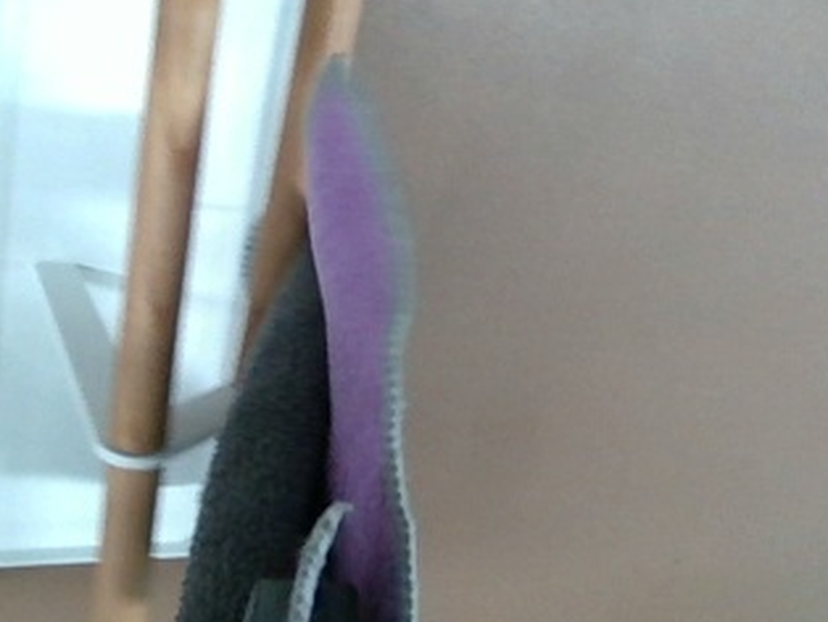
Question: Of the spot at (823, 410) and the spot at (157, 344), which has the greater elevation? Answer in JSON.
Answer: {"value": "spot at (157, 344)"}

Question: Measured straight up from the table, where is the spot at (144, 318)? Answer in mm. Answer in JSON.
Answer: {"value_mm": 131}

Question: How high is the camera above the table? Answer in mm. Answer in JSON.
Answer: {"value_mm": 355}

